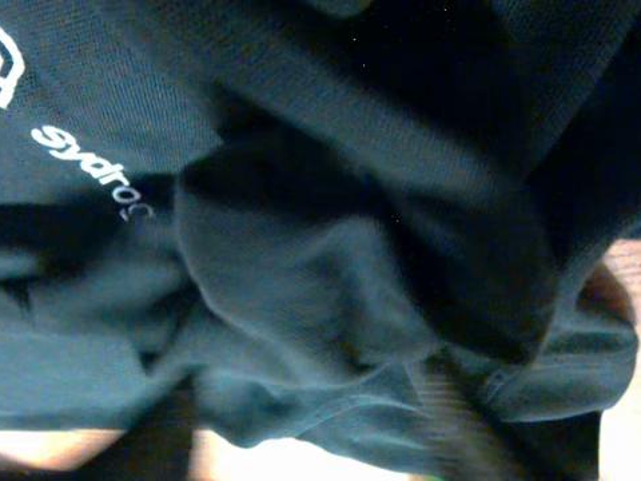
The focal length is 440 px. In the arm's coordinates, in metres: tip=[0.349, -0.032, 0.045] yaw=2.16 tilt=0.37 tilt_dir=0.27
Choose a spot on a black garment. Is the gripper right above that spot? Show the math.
Black garment: at (279, 194)
Going straight down, the gripper lands at: (334, 229)
Gap right in the picture ~ -0.012 m
Gap up in the picture ~ 0.026 m
Picture right, in the arm's axes = (cos(yaw), sin(yaw)) = (cos(2.16), sin(2.16)) = (-0.556, 0.831)
Picture up, in the arm's axes = (-sin(yaw), cos(yaw)) = (-0.831, -0.556)
Move = gap right * picture right + gap up * picture up = -0.012 * (-0.556, 0.831) + 0.026 * (-0.831, -0.556) = (-0.015, -0.024) m
Target = tip + move = (0.349, -0.032) + (-0.015, -0.024) = (0.334, -0.056) m
Distance to move = sqrt((-0.015)**2 + (-0.024)**2) = 0.028 m
Lined up (within 0.02 m)? 0.028 >= 0.02, so no
